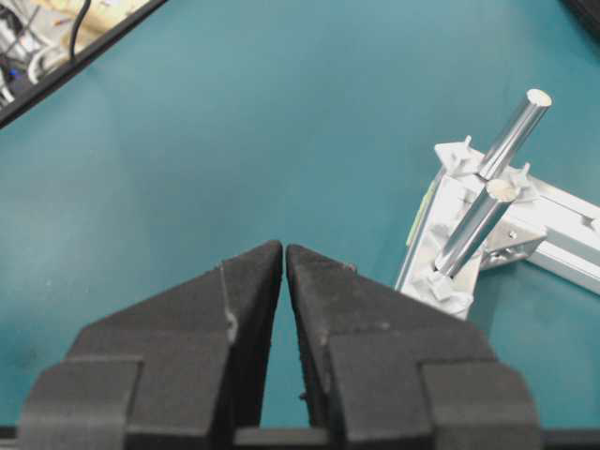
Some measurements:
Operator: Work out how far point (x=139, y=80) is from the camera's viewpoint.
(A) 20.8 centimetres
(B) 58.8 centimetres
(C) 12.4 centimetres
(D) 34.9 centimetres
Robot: (D) 34.9 centimetres
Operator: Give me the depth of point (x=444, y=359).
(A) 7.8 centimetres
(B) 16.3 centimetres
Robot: (A) 7.8 centimetres
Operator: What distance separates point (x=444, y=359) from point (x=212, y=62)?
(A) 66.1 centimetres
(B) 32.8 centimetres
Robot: (B) 32.8 centimetres
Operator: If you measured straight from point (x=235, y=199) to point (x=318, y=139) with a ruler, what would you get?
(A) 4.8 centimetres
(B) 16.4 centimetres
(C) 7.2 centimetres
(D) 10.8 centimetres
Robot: (C) 7.2 centimetres
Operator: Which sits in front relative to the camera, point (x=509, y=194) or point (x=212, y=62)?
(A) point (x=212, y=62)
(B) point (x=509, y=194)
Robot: (B) point (x=509, y=194)
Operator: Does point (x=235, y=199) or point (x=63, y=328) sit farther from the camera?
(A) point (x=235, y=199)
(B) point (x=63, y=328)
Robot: (A) point (x=235, y=199)
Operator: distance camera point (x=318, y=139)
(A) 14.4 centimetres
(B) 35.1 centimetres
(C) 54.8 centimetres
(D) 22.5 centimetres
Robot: (B) 35.1 centimetres
